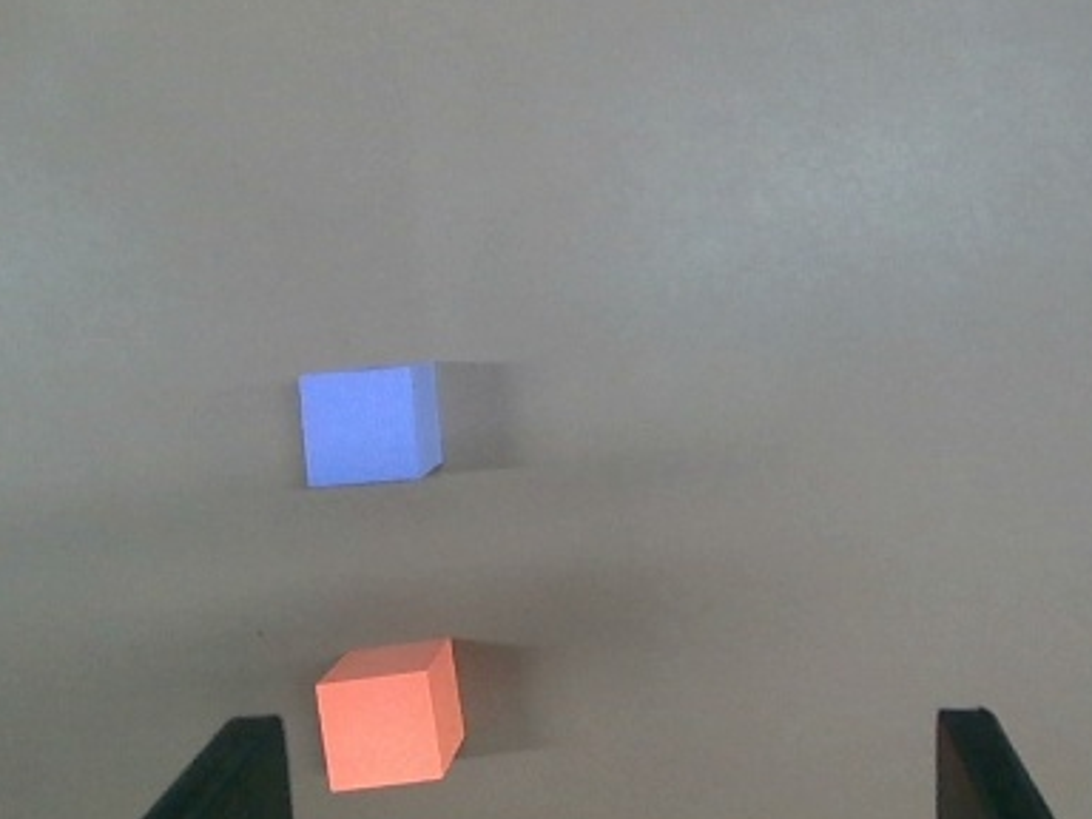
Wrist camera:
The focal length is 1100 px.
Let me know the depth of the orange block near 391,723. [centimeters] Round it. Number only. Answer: 59
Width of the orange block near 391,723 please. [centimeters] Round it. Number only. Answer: 7
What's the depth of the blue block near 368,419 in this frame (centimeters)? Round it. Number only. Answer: 58
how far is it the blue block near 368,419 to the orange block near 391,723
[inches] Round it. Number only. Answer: 7
